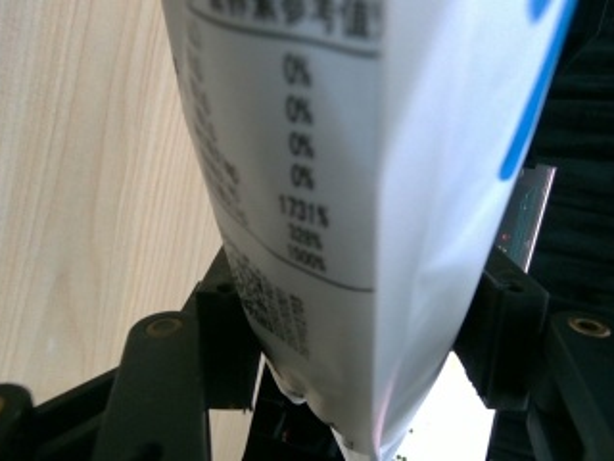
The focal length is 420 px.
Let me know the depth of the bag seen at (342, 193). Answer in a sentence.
The camera is 1.8 inches from the bag seen at (342, 193).
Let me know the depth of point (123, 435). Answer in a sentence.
The camera is 2.0 inches from point (123, 435).
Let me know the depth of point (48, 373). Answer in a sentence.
The camera is 7.7 inches from point (48, 373).
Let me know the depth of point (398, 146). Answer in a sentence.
The camera is 1.7 inches from point (398, 146).
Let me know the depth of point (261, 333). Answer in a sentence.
The camera is 2.9 inches from point (261, 333).
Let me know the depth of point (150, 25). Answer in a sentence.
The camera is 8.2 inches from point (150, 25).
